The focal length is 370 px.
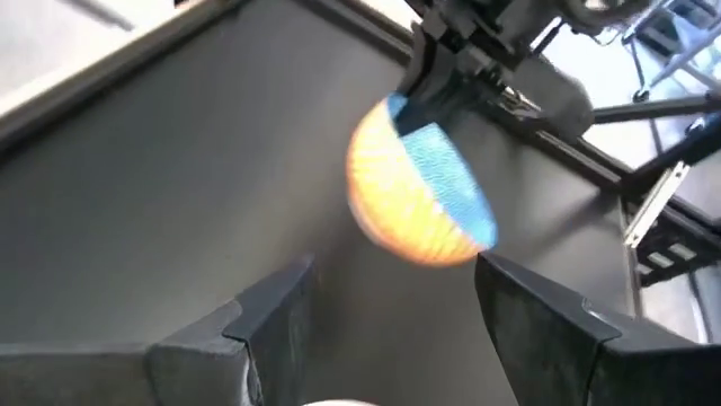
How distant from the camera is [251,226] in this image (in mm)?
384

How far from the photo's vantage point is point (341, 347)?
354 mm

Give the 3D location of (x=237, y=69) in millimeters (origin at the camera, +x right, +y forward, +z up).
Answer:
(-173, 495, 187)

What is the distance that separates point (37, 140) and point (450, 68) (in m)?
0.380

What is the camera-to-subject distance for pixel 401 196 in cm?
21.3

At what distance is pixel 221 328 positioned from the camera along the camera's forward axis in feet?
0.206

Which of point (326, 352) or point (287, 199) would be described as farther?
point (287, 199)

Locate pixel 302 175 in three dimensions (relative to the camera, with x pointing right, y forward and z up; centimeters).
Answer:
(-7.5, 44.6, 3.8)

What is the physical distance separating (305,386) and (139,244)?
0.198m

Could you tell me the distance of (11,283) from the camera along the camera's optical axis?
0.911ft

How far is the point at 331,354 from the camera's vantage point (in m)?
0.347

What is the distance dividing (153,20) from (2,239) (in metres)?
0.340

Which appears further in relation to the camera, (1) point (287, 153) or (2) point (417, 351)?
(1) point (287, 153)

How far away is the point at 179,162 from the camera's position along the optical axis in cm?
38.9

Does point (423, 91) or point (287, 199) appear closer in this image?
point (423, 91)

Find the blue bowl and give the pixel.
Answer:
(423,185)

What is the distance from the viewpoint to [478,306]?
451 mm

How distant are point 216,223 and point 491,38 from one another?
297 mm
